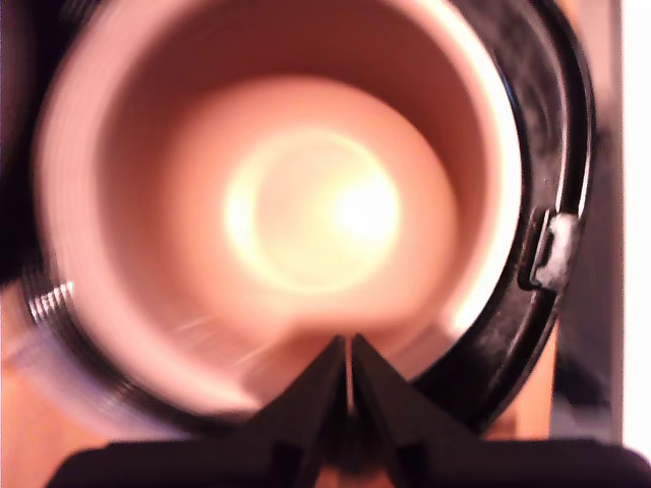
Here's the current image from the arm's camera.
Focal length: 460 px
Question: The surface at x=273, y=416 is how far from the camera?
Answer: About 8.8 cm.

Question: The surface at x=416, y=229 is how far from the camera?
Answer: About 17.9 cm.

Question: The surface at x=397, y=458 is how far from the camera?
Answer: About 7.2 cm.

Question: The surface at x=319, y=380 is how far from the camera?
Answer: About 10.2 cm.

